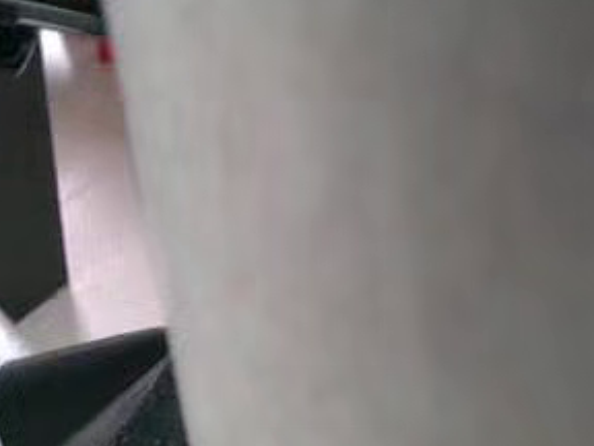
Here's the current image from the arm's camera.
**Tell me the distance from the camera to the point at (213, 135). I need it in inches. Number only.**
2.2

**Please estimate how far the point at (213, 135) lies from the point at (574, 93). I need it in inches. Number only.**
0.9

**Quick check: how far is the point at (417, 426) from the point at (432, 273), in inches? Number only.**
0.4

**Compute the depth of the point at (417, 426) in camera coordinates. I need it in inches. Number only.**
2.2

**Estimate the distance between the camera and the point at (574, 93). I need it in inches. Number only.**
1.8

